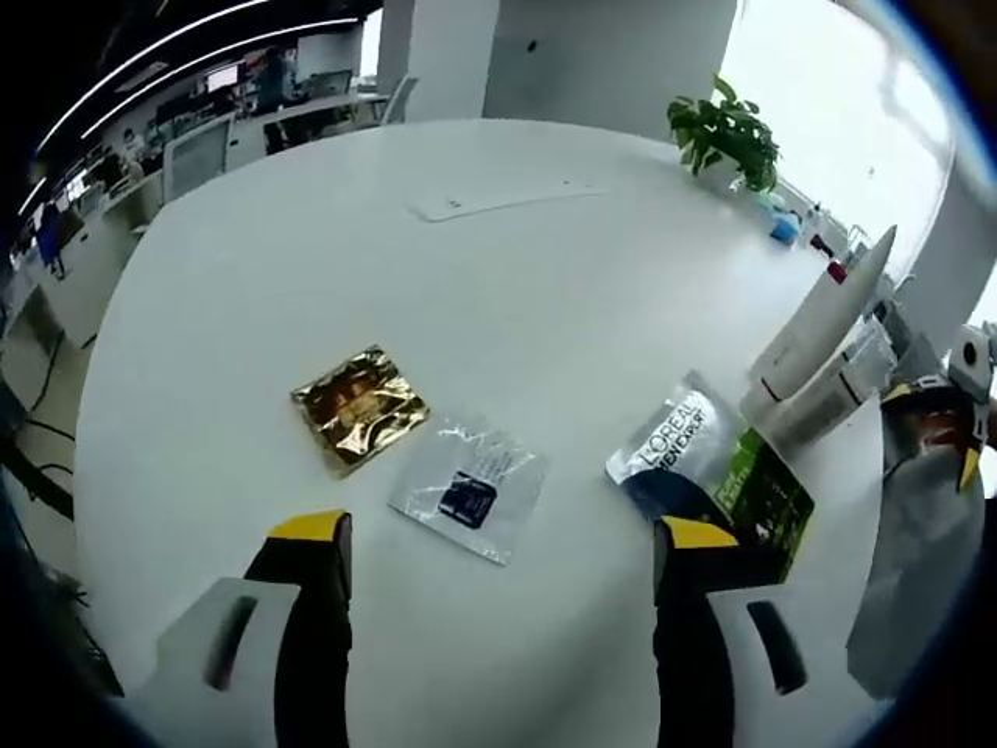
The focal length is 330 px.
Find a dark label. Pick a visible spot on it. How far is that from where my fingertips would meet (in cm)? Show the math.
Where the fingertips would meet: at (498, 501), depth: about 12.4 cm
Dark label: at (469, 491), depth: about 15.1 cm
Ahead = object depth - fingertip depth = 15.1 - 12.4 = 2.7 cm
Right of the fingertips: about -1.4 cm
Down from the fingertips: about 0.6 cm
Straight-line distance = sqrt(ahead^2 + right^2 + down^2) = sqrt(2.7^2 + (-1.4)^2 + 0.6^2) = 3.1 cm
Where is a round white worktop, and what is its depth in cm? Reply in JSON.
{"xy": [514, 296], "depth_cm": 24.1}
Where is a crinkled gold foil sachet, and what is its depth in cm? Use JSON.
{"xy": [360, 405], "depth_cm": 16.9}
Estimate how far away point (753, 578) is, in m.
0.057
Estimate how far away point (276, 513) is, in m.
0.126
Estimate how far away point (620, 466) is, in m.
0.165
